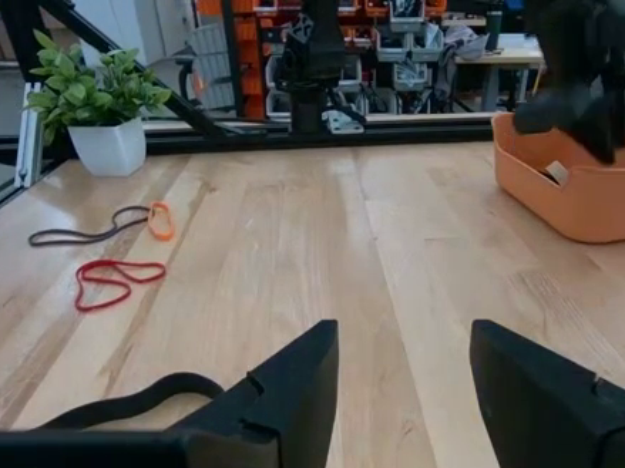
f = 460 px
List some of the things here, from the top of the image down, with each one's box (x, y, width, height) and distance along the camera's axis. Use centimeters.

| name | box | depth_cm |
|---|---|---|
| orange plastic basket | [235, 18, 23, 23] | 219.3 |
| potted green plant | [27, 31, 144, 145] | 54.1 |
| black rubber band | [28, 205, 121, 43] | 45.5 |
| black rubber band | [37, 373, 187, 57] | 25.6 |

